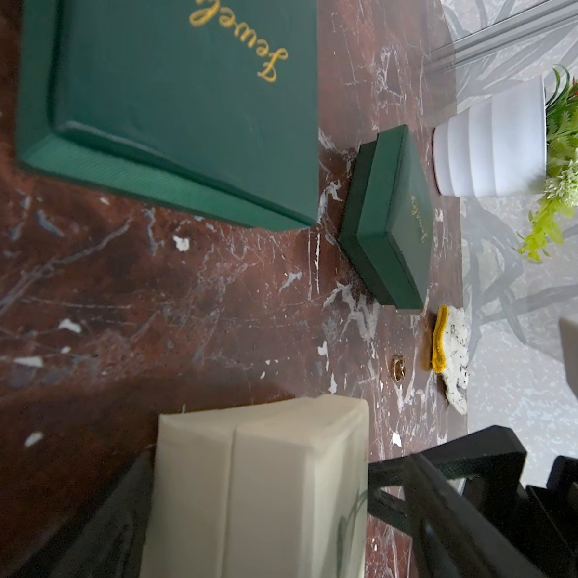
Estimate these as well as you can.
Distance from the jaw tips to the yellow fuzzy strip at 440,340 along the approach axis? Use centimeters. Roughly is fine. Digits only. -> 26
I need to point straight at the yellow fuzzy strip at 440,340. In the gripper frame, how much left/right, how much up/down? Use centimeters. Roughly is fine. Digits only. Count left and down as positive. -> [-20, 14]
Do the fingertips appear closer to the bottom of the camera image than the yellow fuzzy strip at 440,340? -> yes
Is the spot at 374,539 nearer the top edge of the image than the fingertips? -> no
